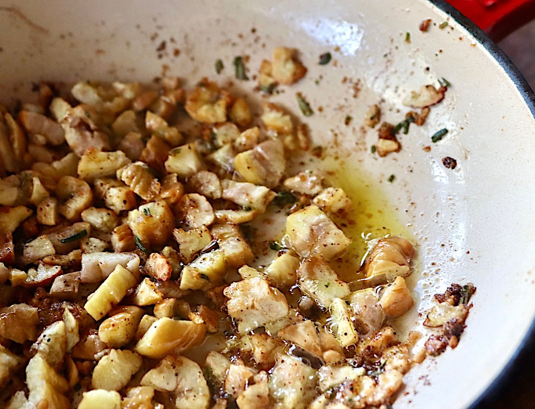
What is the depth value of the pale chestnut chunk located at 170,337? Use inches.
8.2 in
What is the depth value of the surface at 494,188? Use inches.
8.6 in
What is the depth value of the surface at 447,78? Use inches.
9.2 in
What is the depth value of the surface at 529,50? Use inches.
10.4 in
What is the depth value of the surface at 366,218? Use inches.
9.6 in
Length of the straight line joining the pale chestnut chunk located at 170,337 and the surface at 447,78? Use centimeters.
10.9 cm
